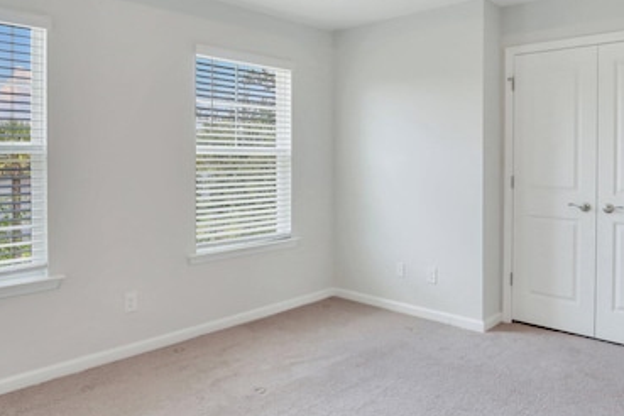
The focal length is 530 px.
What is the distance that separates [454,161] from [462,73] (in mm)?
661

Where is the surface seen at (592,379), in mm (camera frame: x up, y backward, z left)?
(-979, -2997, -1616)

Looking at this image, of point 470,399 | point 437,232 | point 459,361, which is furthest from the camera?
point 437,232

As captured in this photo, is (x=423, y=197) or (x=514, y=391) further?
(x=423, y=197)

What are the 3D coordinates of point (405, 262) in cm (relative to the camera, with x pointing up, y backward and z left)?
(-44, -432, -77)

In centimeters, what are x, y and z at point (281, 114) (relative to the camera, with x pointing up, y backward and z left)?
(79, -437, 24)

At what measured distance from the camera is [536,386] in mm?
2954

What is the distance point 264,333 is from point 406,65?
233cm

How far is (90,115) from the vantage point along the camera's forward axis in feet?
10.8

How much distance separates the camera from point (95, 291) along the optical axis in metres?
3.41

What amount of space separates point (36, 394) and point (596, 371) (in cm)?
315

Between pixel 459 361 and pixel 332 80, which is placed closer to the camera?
pixel 459 361

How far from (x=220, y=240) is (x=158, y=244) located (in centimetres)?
52

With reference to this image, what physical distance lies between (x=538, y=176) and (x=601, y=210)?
0.49 m

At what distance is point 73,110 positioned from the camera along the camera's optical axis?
3.21 meters

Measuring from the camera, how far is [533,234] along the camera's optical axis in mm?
3836

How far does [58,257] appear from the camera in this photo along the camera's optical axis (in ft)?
10.6

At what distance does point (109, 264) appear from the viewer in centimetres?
345

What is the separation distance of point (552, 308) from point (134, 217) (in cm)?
298

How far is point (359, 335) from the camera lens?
12.7ft

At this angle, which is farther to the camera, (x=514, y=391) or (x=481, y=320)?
(x=481, y=320)

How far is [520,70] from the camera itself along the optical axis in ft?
12.3

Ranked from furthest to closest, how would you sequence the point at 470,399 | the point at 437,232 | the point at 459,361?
the point at 437,232
the point at 459,361
the point at 470,399
